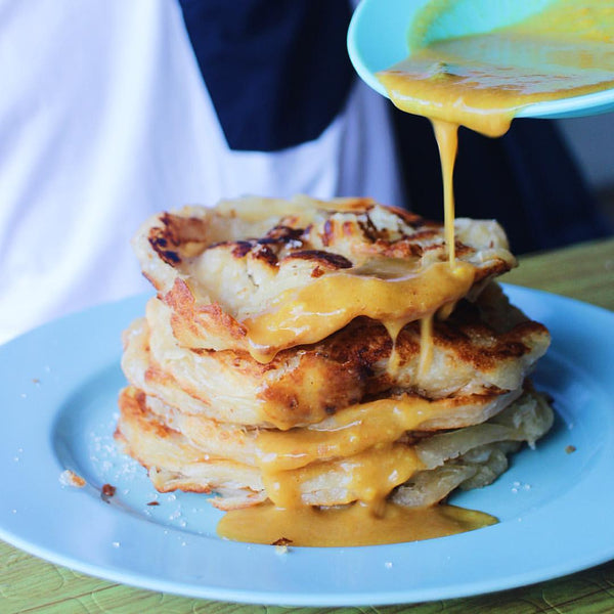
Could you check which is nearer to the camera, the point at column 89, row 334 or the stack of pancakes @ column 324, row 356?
the stack of pancakes @ column 324, row 356
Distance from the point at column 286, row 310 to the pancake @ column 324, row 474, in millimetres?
approximately 54 mm
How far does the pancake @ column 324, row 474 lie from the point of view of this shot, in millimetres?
approximately 411 mm
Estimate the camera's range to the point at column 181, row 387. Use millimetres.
approximately 425 mm
